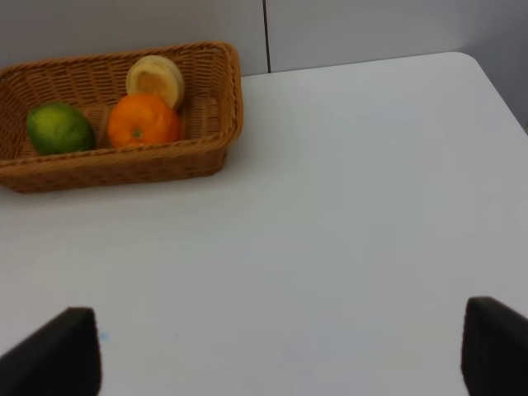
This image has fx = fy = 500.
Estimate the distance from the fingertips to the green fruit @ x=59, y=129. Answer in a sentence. I'd put it at 17.6in.
